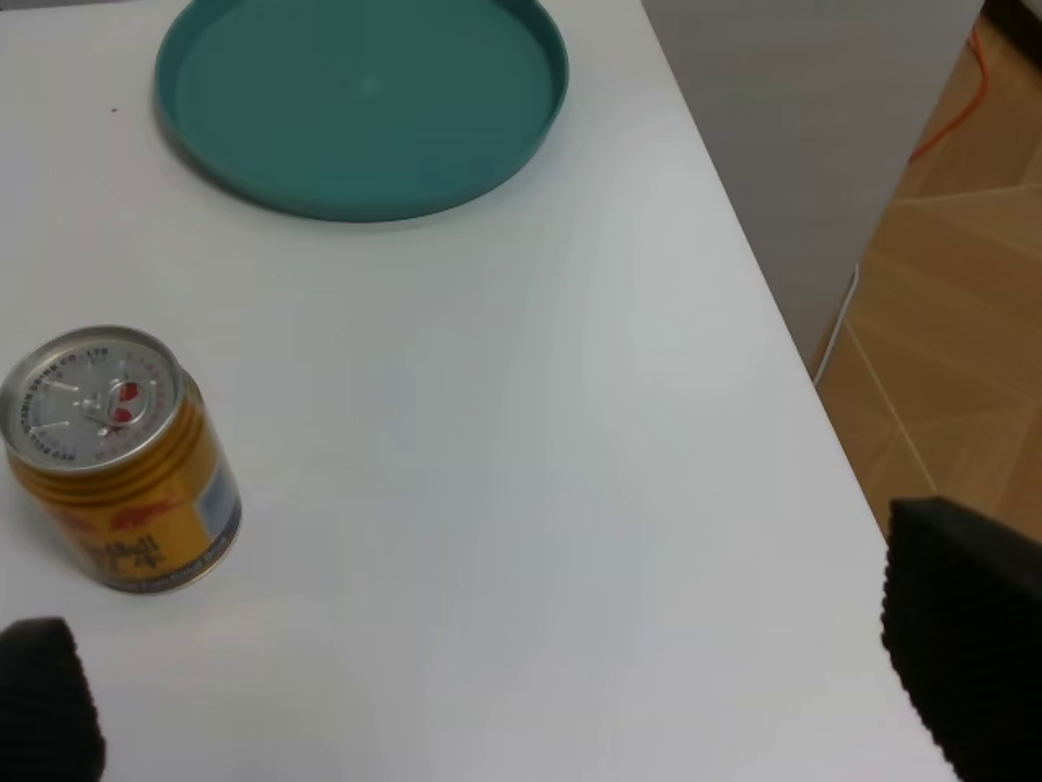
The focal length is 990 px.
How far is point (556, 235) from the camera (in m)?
0.498
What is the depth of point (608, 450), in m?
0.419
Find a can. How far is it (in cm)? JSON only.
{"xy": [122, 465], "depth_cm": 31.3}
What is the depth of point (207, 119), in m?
0.526
